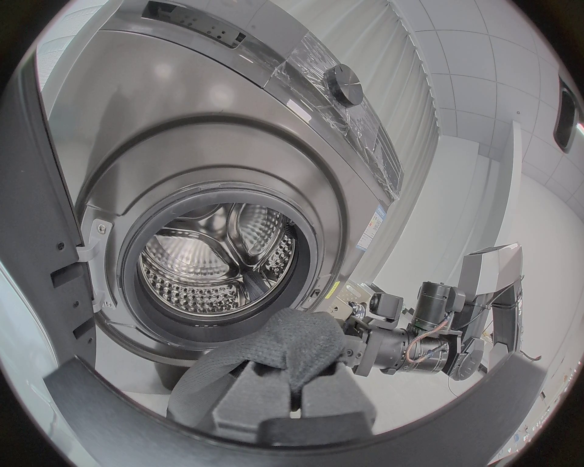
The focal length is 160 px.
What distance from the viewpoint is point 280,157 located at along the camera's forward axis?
192 millimetres

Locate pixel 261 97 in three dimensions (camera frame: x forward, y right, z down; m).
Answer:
(0.136, -0.033, -0.148)

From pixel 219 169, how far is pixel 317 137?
0.438 feet

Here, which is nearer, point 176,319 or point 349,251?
point 176,319

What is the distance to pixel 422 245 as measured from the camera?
5.837 feet

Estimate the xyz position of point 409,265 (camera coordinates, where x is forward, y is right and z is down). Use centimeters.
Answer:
(186.4, 162.9, 44.3)

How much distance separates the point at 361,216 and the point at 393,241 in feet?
6.63

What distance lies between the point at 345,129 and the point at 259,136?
13.0 centimetres

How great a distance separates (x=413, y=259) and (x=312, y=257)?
2265mm

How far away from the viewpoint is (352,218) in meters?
0.32

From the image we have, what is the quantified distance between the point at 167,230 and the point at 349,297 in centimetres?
106.0

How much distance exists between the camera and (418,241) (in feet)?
5.99

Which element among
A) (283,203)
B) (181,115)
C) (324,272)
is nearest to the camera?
(181,115)

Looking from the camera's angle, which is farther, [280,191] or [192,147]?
[280,191]

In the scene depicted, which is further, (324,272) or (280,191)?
(324,272)

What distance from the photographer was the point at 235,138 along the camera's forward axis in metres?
0.15

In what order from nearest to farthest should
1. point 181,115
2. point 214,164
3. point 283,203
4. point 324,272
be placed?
point 181,115 → point 214,164 → point 283,203 → point 324,272

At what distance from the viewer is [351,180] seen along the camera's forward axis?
0.864ft

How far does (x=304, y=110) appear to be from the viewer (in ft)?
0.54

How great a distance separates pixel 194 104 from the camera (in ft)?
0.36

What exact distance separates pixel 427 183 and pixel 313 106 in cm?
258.6

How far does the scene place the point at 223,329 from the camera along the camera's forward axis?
30.1 centimetres

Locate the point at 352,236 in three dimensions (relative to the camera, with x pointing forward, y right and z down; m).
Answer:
(0.348, 0.140, 0.008)
